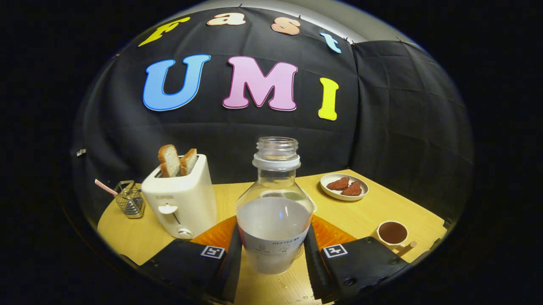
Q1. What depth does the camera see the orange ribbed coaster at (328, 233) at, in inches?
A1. 3.6 inches

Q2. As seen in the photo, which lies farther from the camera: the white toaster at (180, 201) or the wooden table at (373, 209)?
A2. the wooden table

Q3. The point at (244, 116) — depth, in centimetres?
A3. 55.7 centimetres

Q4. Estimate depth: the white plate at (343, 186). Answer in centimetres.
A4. 48.5 centimetres

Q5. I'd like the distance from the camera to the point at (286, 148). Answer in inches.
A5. 3.7 inches

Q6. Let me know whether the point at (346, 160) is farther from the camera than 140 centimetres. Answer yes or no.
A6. no

